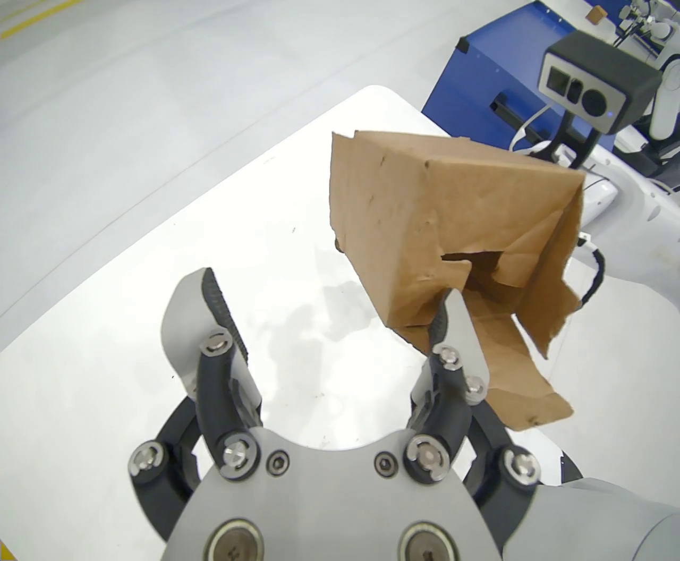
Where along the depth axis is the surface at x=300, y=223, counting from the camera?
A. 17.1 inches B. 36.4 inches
A
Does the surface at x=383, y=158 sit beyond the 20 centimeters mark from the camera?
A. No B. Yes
A
